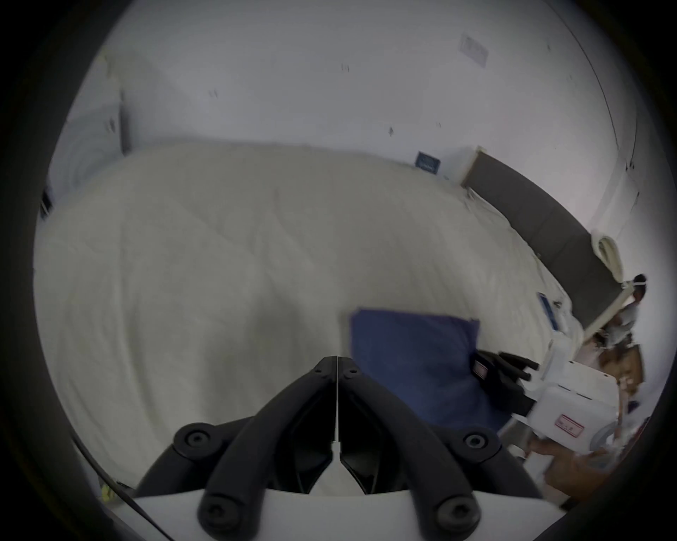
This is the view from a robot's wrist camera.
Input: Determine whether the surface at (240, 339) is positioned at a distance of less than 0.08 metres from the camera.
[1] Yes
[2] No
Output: [2] No
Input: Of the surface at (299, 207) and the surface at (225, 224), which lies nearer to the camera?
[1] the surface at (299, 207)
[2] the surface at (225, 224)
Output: [2] the surface at (225, 224)
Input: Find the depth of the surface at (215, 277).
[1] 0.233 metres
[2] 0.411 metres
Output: [1] 0.233 metres
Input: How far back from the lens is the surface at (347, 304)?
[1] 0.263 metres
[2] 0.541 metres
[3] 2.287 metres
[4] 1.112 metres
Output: [1] 0.263 metres
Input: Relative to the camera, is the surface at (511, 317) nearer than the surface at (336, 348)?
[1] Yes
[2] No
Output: [2] No
